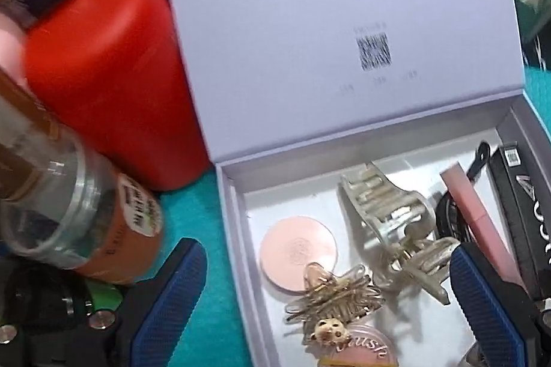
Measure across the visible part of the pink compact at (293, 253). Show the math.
True span ≈ 5.2 cm
Edges: (264, 276), (328, 228)
Span in the image = √((328 - 264)² + (276 - 228)²) = 80 px
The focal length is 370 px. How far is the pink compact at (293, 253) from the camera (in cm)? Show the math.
Depth = focal length × true span / span in the image = 370 × 5.2 / 80 = 24.1 cm
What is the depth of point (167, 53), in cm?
19.4
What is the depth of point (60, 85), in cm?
15.5
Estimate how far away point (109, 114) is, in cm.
18.1
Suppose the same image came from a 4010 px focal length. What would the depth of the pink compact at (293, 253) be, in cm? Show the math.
Depth = focal length × true span / span in the image = 4010 × 5.2 / 80 = 260.6 cm
